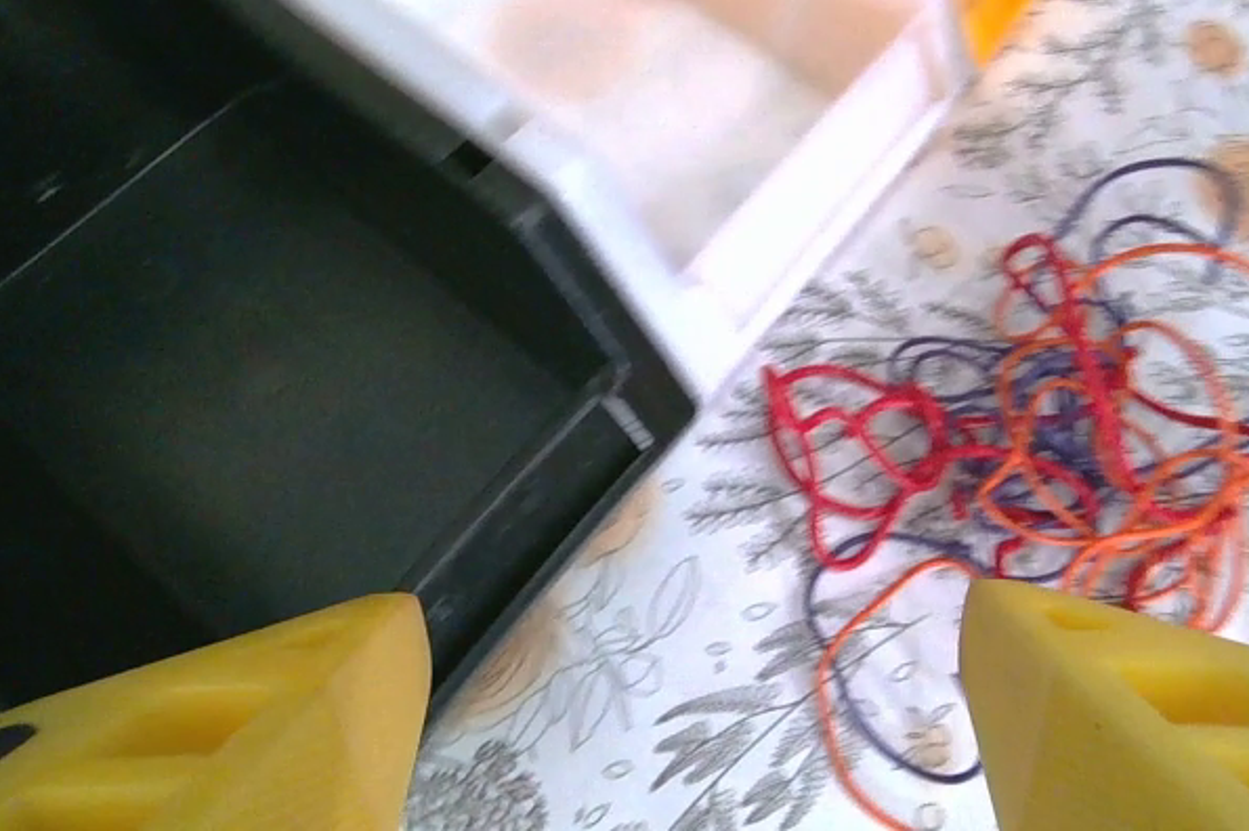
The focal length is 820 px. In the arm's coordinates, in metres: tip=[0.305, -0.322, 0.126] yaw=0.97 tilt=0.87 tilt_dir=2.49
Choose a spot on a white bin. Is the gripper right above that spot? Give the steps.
White bin: at (689, 22)
Spot straight below the gripper: (662, 661)
Gap right in the picture ~ 0.009 m
Gap up in the picture ~ 0.187 m
Picture right, in the arm's axes = (cos(yaw), sin(yaw)) = (cos(0.97), sin(0.97)) = (0.565, 0.825)
Picture up, in the arm's axes = (-sin(yaw), cos(yaw)) = (-0.825, 0.565)
Move = gap right * picture right + gap up * picture up = 0.009 * (0.565, 0.825) + 0.187 * (-0.825, 0.565) = (-0.149, 0.113) m
Target = tip + move = (0.305, -0.322) + (-0.149, 0.113) = (0.156, -0.209) m
Length of the move = sqrt((-0.149)**2 + 0.113**2) = 0.187 m
Lined up (within 0.02 m)? 0.187 >= 0.02, so no
